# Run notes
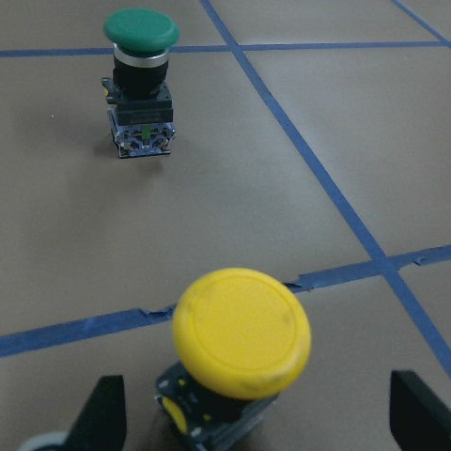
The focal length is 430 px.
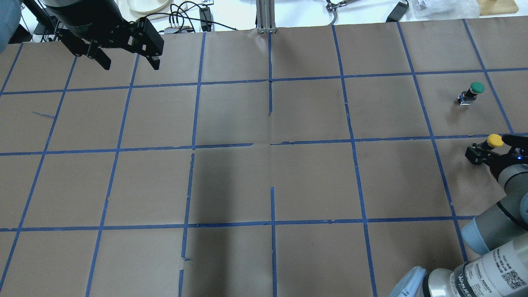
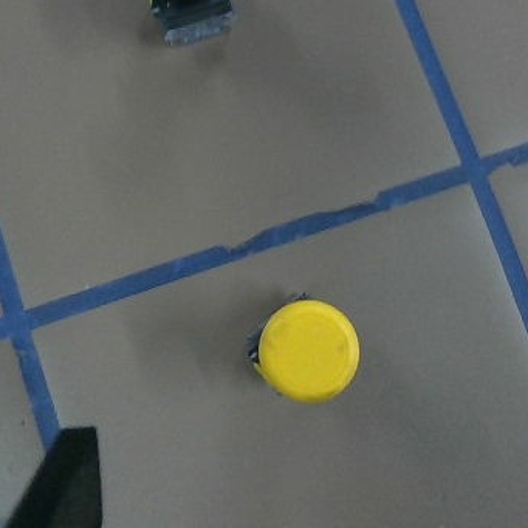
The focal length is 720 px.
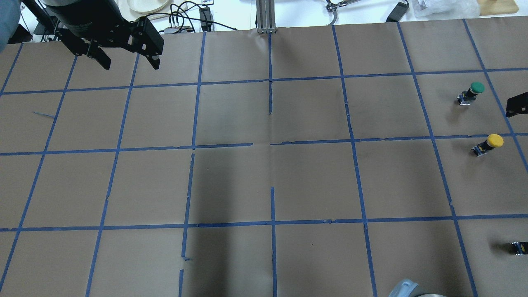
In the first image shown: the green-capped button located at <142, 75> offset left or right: left by 5.5 centimeters
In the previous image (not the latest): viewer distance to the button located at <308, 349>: 27.5 centimeters
